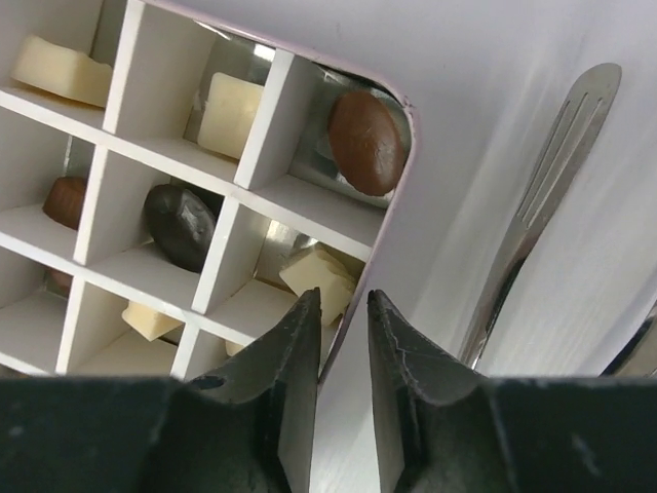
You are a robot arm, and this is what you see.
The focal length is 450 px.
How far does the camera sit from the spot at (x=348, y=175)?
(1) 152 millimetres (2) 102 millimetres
(1)
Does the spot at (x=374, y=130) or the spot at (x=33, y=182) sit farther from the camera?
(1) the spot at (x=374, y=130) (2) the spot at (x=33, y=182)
(2)
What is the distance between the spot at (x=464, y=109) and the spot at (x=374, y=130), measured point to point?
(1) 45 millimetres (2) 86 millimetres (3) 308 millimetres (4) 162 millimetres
(1)
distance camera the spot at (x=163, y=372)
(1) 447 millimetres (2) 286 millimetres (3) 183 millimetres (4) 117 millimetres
(3)
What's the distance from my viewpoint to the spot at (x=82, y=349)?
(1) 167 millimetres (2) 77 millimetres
(1)
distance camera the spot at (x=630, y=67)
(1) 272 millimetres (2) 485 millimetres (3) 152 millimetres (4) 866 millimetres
(3)
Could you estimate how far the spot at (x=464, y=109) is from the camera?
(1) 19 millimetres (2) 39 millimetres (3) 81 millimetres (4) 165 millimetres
(4)
